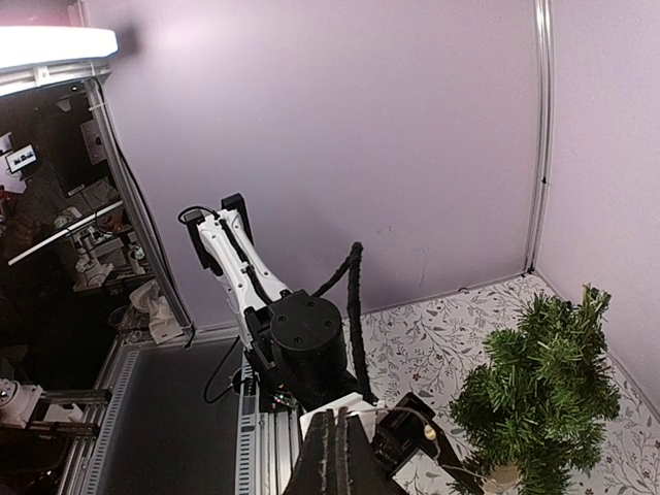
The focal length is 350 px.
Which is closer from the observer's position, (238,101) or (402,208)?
(238,101)

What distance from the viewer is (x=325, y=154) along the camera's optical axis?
0.751 m

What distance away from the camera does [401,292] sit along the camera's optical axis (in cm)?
96.5

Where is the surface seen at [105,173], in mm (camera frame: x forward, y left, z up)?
(790, 600, 191)

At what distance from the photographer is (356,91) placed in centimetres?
69.0

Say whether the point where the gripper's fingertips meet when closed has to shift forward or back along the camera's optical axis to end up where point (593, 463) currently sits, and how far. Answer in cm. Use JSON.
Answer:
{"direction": "forward", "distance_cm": 18.6}

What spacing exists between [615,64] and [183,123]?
90.7cm

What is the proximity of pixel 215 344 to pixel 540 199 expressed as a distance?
3.195ft

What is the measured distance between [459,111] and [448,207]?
9.56 inches

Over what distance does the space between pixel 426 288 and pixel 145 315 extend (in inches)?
34.25

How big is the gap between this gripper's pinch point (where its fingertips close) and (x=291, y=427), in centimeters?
63.8

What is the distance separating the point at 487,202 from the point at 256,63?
655 mm

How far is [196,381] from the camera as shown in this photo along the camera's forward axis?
77.9 centimetres

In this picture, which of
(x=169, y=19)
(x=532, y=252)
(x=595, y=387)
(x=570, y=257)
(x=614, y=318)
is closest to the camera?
(x=595, y=387)

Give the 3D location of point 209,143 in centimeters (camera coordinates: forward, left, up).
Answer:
(70.7, 26.2, 21.9)

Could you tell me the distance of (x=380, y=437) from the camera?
186mm

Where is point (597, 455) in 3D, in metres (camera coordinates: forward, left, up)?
(0.286, -0.320, -0.252)

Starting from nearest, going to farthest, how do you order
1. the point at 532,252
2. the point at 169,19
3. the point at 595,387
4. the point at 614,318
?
1. the point at 595,387
2. the point at 169,19
3. the point at 614,318
4. the point at 532,252

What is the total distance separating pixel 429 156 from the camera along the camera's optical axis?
0.780 metres

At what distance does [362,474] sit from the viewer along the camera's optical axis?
0.062 m

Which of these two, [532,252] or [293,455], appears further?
[532,252]

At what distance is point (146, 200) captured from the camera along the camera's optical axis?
746 millimetres

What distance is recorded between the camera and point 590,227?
68.0 centimetres

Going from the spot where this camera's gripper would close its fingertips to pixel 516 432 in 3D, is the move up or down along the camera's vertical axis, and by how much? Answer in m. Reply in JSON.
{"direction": "down", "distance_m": 0.134}

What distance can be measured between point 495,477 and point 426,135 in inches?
27.57

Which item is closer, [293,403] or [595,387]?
[595,387]

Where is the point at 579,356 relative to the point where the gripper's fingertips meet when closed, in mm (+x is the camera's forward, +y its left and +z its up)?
(143, -208, -41)
